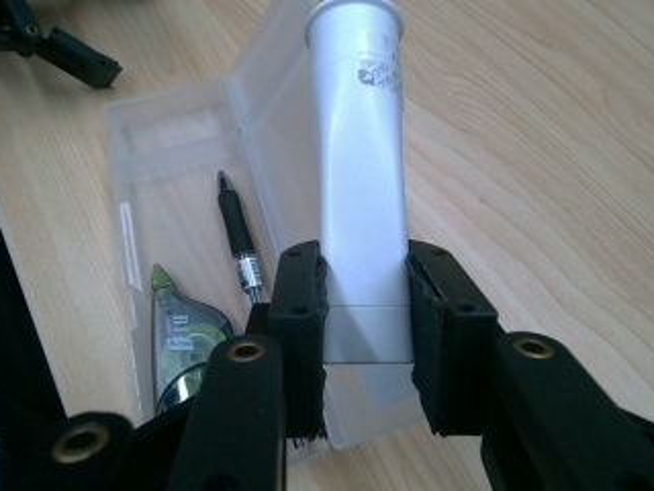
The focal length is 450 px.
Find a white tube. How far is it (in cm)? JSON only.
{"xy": [352, 25], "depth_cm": 12.0}
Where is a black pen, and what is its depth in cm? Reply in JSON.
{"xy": [242, 248], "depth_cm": 22.4}
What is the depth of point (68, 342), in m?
0.213
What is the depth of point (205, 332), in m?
0.198
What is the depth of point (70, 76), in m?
0.286
